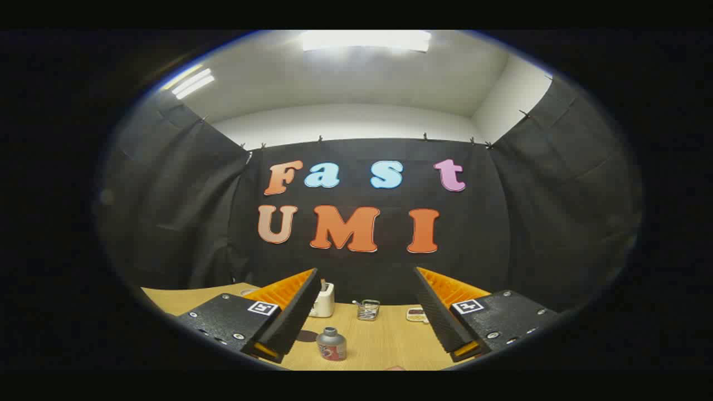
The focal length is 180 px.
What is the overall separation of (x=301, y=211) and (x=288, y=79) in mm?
1884

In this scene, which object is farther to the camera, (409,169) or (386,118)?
(386,118)

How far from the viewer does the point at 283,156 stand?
4.055 feet

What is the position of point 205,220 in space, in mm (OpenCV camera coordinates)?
(-1062, 96, 894)

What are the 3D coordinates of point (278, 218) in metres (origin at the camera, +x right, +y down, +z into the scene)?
(-0.546, 0.075, 1.097)

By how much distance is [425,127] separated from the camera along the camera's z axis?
5.952 feet

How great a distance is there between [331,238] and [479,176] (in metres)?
1.055

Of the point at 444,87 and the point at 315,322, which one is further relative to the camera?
the point at 444,87

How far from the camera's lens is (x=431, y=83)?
155.1 cm

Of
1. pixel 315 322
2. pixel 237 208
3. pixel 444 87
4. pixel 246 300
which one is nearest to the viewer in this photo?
pixel 246 300

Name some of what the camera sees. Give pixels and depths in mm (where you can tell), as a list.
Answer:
- small grey bottle (331, 344)
- dark round coaster (306, 336)
- clear glass cup (367, 309)
- small white container (323, 301): 642 mm
- wooden table (385, 340): 494 mm

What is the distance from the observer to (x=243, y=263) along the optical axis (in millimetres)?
1034

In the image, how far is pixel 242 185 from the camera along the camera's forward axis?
118.7 cm

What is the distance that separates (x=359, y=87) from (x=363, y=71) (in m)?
0.270

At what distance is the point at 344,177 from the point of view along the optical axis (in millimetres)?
1116

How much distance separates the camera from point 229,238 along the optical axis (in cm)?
106.7

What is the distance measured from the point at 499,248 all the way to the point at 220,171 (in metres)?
1.990

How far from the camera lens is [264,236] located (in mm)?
1075
